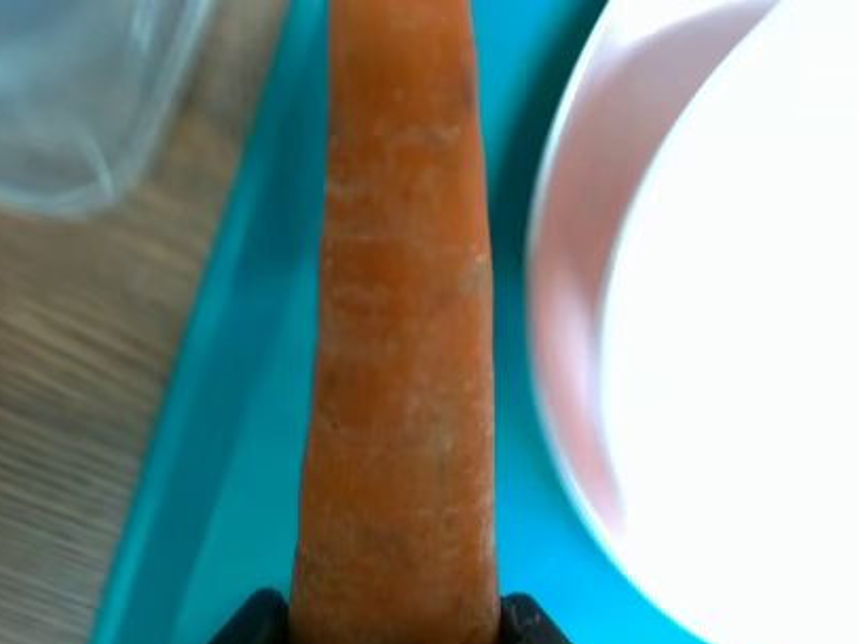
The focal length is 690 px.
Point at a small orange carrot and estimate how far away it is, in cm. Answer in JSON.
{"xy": [398, 573], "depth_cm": 8.0}
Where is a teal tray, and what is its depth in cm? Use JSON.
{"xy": [210, 535], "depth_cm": 16.4}
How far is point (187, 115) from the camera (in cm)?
14.3
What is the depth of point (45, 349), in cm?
15.6
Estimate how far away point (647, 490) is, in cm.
15.3
